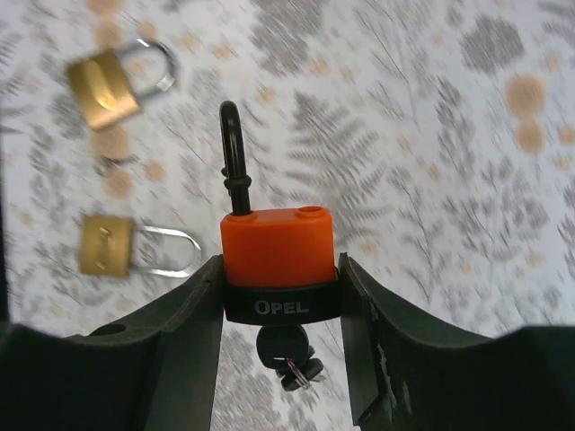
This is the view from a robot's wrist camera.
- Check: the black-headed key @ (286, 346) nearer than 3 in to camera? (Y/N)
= N.
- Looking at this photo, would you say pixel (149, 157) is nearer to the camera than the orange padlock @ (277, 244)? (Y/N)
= N.
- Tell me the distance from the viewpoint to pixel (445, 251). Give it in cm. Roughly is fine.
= 34
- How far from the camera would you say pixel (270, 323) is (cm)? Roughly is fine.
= 13
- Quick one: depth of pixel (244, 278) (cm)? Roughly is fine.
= 13
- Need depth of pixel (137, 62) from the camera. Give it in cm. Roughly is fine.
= 34
